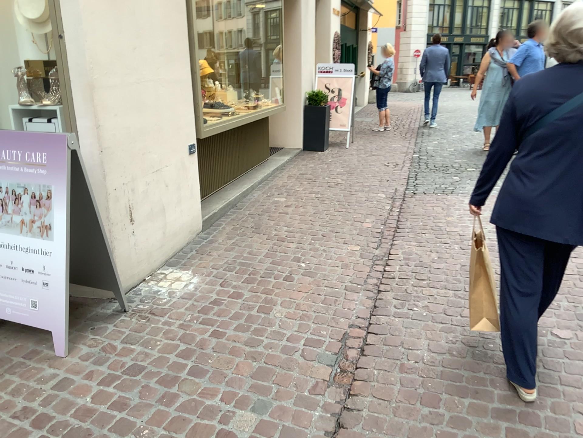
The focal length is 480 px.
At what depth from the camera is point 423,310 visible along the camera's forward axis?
2.86 metres

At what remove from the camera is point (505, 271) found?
2.03m

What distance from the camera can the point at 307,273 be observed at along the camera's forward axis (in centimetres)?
339

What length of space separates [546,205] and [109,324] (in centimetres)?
228

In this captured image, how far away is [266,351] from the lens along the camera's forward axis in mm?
2514

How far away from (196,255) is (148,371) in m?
1.42

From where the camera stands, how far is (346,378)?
2301 millimetres

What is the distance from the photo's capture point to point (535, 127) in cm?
186

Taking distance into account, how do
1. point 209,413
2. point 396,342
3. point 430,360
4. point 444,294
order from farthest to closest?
1. point 444,294
2. point 396,342
3. point 430,360
4. point 209,413

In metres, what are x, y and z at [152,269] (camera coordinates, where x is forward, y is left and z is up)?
(3.38, 0.94, -0.35)

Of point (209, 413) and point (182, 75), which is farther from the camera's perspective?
point (182, 75)

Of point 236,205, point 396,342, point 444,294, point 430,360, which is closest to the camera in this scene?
point 430,360

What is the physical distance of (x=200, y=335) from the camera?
265 cm

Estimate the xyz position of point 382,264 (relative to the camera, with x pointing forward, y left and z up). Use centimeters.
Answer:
(352, -70, -33)

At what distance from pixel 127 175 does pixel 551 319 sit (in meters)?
2.61

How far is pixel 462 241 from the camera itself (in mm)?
3852

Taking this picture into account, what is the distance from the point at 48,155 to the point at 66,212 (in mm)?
299

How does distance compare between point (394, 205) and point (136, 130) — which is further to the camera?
point (394, 205)

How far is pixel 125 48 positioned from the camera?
9.46ft

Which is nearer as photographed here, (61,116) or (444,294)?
(61,116)

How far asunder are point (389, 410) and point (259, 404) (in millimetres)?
564

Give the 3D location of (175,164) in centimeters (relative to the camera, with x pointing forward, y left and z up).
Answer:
(360, 83, 41)

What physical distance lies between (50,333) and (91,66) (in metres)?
1.43
